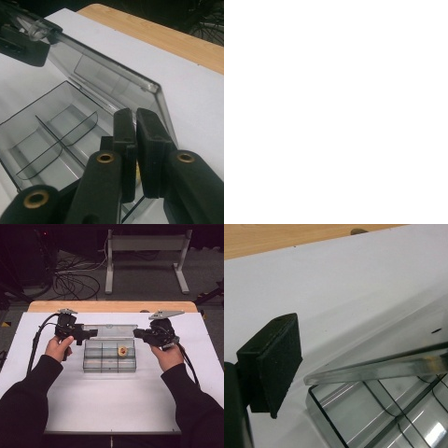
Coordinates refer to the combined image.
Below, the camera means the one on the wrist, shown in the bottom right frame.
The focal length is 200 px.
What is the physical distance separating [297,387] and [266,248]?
21.7 centimetres

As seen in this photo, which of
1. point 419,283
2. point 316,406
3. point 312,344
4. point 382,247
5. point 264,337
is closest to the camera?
point 264,337

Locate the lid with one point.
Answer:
(438,336)

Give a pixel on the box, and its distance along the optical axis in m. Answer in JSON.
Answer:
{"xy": [368, 410], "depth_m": 0.192}

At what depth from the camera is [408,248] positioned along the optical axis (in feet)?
1.182

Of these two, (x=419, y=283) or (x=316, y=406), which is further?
(x=419, y=283)

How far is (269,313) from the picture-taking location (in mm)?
226

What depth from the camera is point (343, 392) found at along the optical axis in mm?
196

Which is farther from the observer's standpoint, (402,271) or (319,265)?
(402,271)

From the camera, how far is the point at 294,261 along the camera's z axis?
0.902 feet

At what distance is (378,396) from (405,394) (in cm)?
3.1

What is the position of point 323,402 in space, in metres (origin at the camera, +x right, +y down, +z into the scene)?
(-0.011, 0.061, 0.188)

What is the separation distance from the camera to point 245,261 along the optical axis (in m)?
0.256

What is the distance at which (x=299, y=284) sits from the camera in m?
0.257

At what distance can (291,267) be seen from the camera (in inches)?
10.58

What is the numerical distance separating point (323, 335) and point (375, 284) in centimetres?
12.2

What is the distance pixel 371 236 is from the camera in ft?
1.150

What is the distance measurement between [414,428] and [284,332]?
0.177 metres

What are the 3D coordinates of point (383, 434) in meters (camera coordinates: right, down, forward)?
(0.044, 0.091, 0.183)
